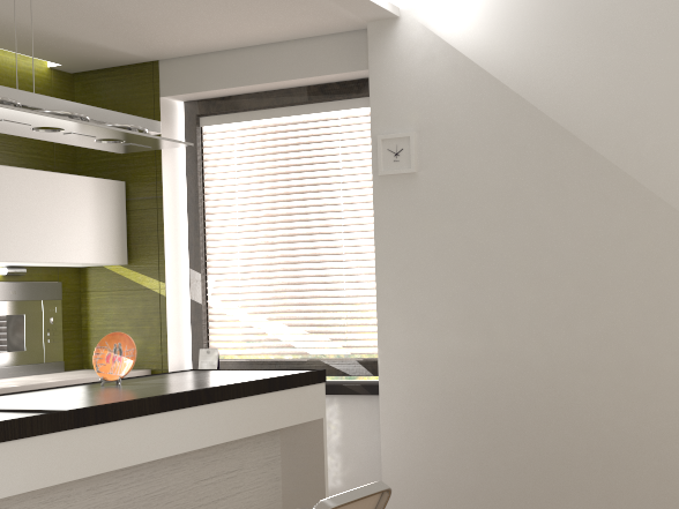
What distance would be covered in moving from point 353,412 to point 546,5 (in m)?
2.03

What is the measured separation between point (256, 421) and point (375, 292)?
4.67 feet

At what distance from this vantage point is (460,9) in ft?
14.7

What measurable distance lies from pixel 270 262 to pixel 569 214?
1.68 metres

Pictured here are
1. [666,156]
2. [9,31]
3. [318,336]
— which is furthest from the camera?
[318,336]

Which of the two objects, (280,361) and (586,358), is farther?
(280,361)

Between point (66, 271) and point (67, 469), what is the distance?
2.77 meters

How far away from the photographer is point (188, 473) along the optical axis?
3671mm

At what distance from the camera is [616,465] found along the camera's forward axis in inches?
161

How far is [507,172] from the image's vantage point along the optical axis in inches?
171

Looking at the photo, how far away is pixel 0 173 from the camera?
15.4 ft

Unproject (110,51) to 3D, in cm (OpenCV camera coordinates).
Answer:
(-112, -99, 515)

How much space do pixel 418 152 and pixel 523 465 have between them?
144 cm

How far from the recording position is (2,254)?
4674mm

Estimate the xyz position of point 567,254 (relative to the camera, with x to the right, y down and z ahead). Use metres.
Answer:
(0.95, 0.00, 4.21)

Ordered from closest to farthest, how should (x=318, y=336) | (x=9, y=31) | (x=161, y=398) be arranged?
(x=161, y=398) → (x=9, y=31) → (x=318, y=336)

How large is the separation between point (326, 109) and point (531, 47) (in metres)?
1.19

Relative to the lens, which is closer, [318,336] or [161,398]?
[161,398]

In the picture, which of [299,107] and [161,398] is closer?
[161,398]

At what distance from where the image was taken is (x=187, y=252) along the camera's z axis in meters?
5.50

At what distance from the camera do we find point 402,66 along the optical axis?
15.1ft

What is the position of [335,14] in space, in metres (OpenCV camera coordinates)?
(-0.01, -1.05, 4.55)

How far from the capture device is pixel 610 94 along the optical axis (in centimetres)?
415
